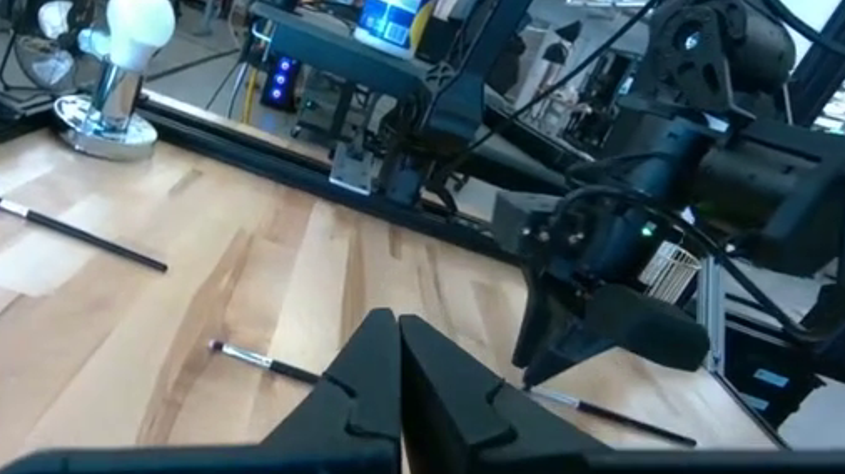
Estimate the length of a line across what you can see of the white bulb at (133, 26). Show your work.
Real span ≈ 5.6 cm
Opposite edges: (109, 26), (174, 26)
Span in the image = 174 - 109 = 65 px
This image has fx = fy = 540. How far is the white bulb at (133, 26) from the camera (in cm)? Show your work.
Depth = focal length · real span / span in the image = 540 · 5.6 / 65 = 46.5 cm
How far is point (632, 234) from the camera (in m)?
0.342
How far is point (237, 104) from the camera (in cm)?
106.8
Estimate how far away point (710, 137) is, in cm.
32.4
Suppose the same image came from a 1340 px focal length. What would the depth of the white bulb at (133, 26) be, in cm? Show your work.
Depth = focal length · real span / span in the image = 1340 · 5.6 / 65 = 115.4 cm
